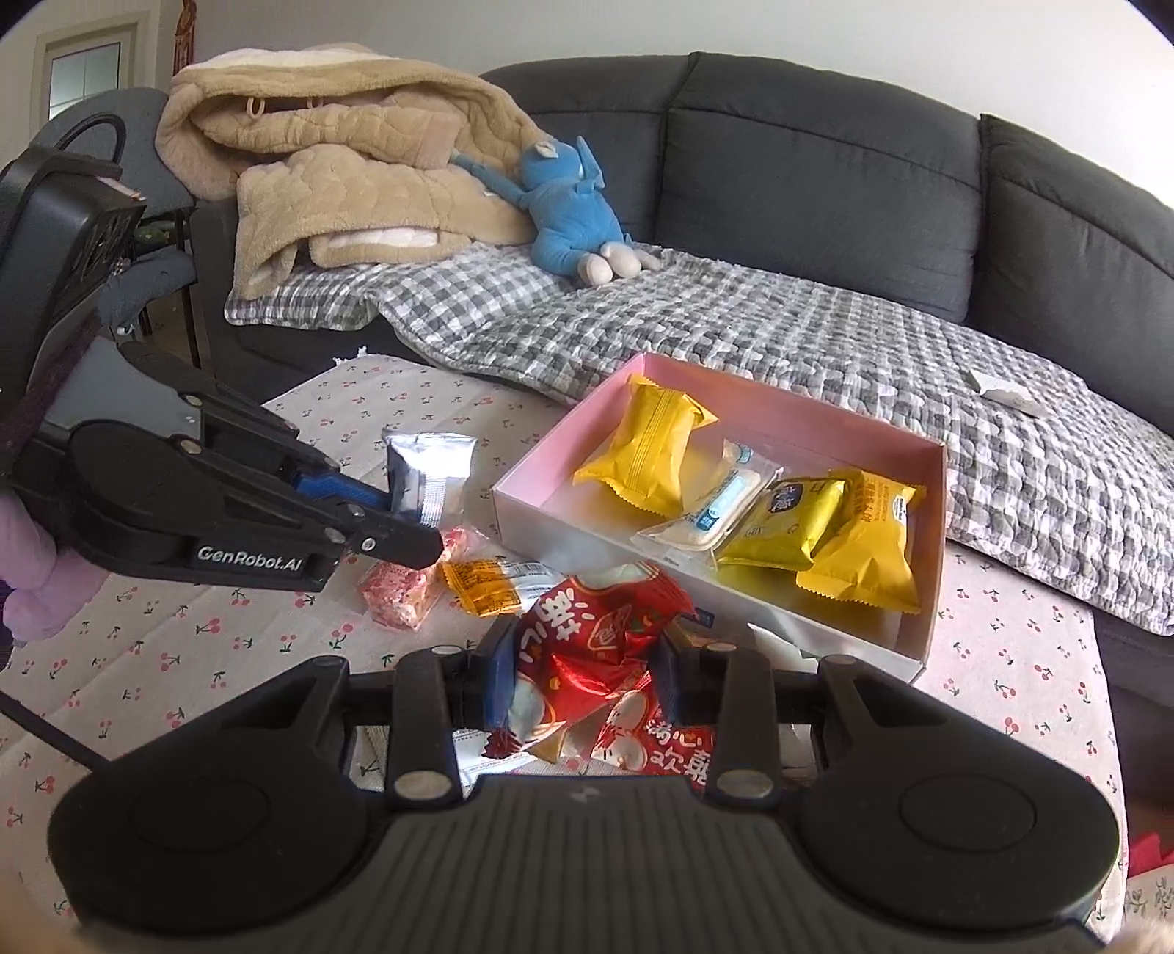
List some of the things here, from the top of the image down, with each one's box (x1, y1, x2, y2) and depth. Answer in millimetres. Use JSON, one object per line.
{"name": "beige fleece blanket", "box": [156, 45, 543, 299], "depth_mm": 722}
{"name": "black leather sofa", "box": [192, 53, 1174, 792], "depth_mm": 631}
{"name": "blue plush toy", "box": [452, 136, 660, 285], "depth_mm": 737}
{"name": "pink cardboard box", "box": [493, 354, 946, 682], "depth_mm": 293}
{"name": "yellow snack packet", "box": [573, 375, 717, 519], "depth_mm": 342}
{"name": "clear plastic snack packet", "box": [382, 426, 477, 530], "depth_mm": 196}
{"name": "clear plastic snack packet", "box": [632, 440, 780, 570], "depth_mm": 303}
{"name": "yellow snack packet", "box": [796, 470, 923, 613], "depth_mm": 269}
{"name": "yellow snack packet", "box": [717, 477, 846, 571], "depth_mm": 289}
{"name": "yellow snack packet", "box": [440, 558, 565, 617], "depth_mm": 279}

